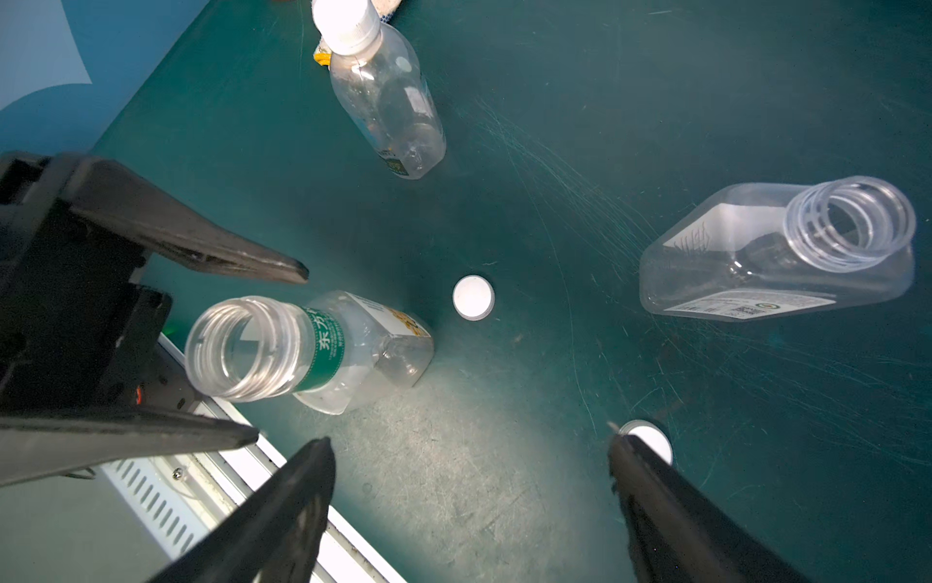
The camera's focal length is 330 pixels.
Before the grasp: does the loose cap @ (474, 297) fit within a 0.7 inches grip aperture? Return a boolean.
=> false
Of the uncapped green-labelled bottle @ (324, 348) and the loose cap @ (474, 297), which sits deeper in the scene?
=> the loose cap
